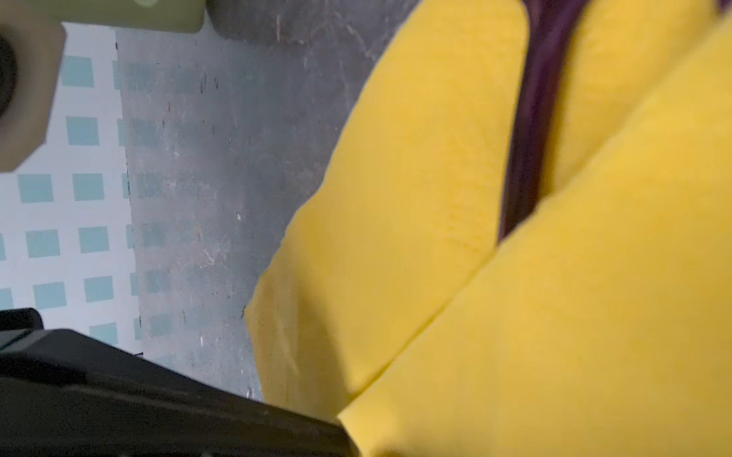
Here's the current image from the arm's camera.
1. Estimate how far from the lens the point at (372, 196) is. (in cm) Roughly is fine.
9 cm
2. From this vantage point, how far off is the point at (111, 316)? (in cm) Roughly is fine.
58 cm
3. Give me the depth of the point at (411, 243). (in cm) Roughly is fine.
8 cm
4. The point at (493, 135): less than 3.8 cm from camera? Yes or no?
no
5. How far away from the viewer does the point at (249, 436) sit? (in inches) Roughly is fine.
4 in
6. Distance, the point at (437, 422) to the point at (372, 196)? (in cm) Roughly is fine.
4 cm
